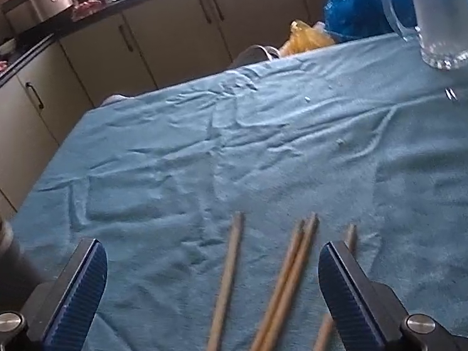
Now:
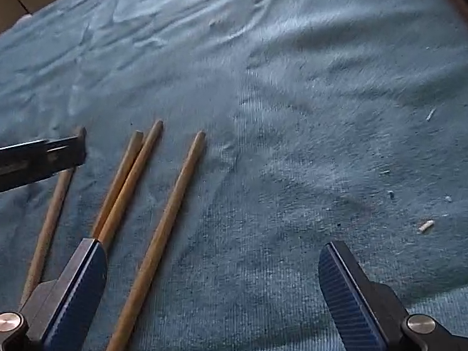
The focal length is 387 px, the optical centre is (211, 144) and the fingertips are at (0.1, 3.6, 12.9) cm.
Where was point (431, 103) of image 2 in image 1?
out of view
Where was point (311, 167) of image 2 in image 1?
[432, 248]
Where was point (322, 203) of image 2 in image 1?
[442, 270]
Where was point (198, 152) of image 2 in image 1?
[353, 238]
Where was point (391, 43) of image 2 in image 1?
out of view
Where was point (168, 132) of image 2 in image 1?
[323, 223]
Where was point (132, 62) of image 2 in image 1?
[272, 165]
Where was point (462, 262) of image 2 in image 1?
out of view
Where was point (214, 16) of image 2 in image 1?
[340, 136]
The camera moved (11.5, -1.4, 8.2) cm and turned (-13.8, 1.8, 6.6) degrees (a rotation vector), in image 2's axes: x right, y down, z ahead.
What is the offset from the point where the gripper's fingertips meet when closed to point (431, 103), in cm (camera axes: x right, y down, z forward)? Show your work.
Match in image 1: out of view, so can't triangulate
Estimated depth ≈ 17.4 cm
Right of the camera ≈ 11.3 cm
Down from the camera ≈ -2.1 cm
Offset = (right, down, depth) - fingertips = (11.3, -2.1, 17.4) - (0.1, 3.6, 12.9) = (11.2, -5.7, 4.5) cm
Would closing now pinch that exact spot? no
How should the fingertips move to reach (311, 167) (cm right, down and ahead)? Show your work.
Match in image 1: (432, 248)
Lens distortion: too large to triangulate
Estimated depth ≈ 18.3 cm
Right of the camera ≈ 4.9 cm
Down from the camera ≈ 1.1 cm
Offset = (right, down, depth) - fingertips = (4.9, 1.1, 18.3) - (0.1, 3.6, 12.9) = (4.8, -2.5, 5.4) cm
Would closing now pinch that exact spot? no
